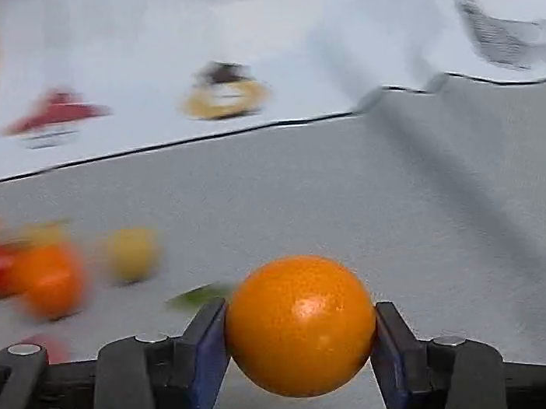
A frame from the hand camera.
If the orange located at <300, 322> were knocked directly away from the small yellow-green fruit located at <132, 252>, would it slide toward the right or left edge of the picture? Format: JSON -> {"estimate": "right"}
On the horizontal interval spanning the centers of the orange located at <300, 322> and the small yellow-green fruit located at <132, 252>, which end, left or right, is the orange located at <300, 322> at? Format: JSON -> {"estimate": "right"}
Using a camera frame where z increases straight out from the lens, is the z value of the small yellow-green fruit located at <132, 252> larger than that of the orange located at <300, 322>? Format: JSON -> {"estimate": "yes"}
